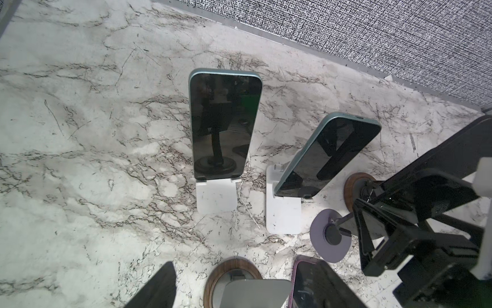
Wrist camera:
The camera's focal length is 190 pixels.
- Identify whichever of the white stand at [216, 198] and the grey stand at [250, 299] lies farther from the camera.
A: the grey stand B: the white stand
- B: the white stand
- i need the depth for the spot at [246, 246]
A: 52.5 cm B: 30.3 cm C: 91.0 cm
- B: 30.3 cm
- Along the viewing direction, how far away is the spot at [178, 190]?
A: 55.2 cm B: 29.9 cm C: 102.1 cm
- B: 29.9 cm
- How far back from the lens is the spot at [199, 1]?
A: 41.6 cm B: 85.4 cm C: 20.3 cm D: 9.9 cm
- A: 41.6 cm
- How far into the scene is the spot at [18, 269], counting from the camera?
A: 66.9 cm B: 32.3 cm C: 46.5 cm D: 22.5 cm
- D: 22.5 cm
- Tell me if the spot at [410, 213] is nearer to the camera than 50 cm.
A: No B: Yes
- B: Yes
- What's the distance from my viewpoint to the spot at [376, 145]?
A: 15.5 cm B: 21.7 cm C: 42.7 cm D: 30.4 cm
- C: 42.7 cm
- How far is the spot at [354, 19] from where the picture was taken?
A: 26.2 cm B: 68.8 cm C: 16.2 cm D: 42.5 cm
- D: 42.5 cm
